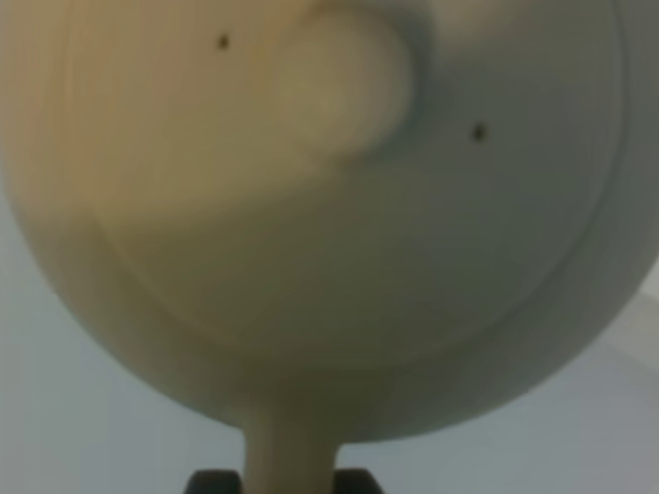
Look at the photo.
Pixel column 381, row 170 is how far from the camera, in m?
0.110 metres
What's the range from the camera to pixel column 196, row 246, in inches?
4.4 inches
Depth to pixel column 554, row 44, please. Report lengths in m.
0.110 metres
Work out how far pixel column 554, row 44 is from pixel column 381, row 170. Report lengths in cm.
2.4 centimetres
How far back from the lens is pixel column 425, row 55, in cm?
10.8 centimetres
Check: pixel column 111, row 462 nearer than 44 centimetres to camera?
Yes
